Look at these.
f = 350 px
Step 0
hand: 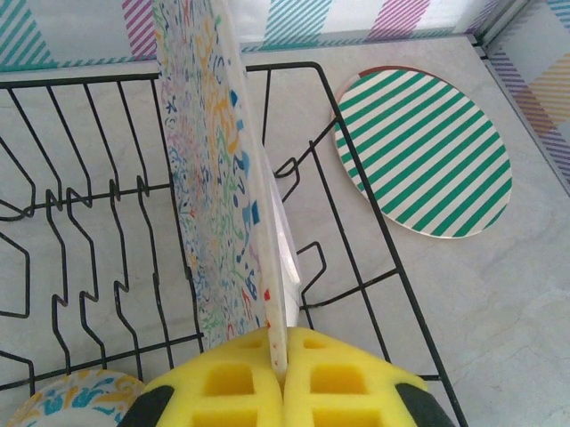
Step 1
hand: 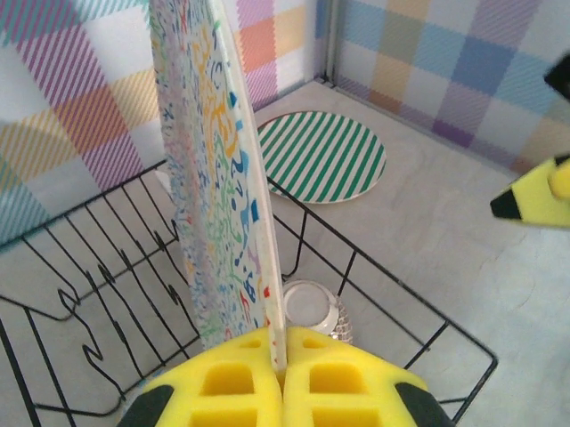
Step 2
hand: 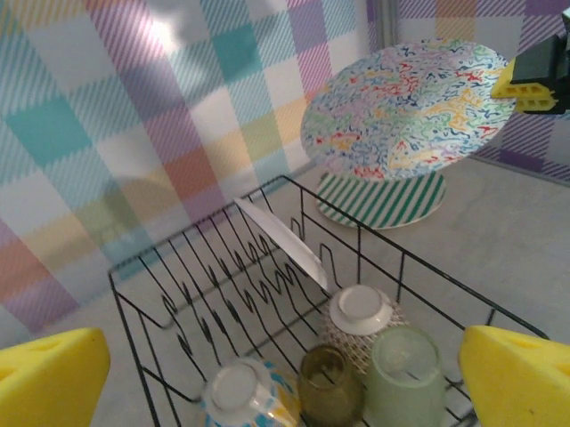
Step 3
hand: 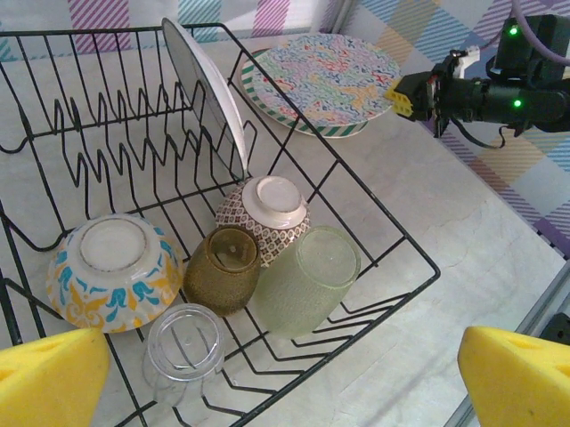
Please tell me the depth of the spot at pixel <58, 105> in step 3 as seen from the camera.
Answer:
44.0 cm
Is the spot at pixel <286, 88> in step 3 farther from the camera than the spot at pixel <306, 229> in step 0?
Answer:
Yes
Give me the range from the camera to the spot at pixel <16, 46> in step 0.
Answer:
37.8 cm
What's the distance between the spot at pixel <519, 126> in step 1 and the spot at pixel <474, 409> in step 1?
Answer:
51.4 cm
